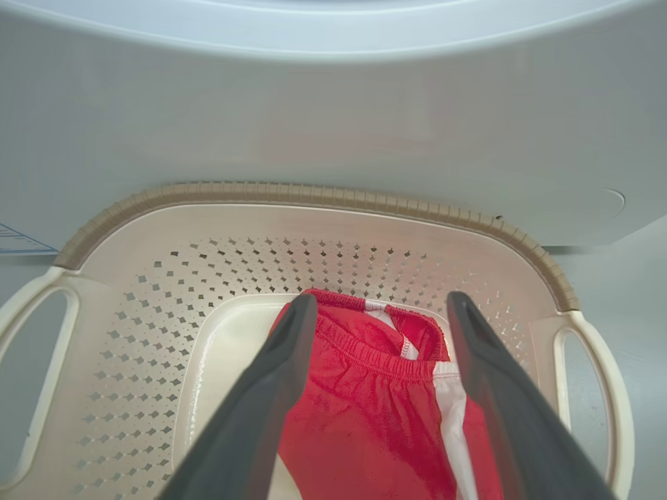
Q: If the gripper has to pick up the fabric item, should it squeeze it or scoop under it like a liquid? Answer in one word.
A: Squeeze
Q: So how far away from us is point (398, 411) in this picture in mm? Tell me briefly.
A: It's about 222 millimetres away.
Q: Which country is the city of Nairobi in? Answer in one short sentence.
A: Nairobi is in Kenya.
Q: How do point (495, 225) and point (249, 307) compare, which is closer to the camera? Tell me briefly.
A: Point (495, 225), by the look of it.
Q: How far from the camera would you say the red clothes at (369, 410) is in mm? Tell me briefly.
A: Its depth is about 225 millimetres.
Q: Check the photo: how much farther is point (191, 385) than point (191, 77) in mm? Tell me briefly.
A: Point (191, 385) is 151 millimetres farther back.
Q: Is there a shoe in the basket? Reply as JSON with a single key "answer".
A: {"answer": "no"}
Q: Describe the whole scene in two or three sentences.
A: A pale plastic basket with perforated sides and a looped handle at each end sits in front of a smooth, light-coloured surface. Inside it lies a red garment with white stripes and a gathered elastic waistband. Two dark gripper fingers reach into view over the basket.
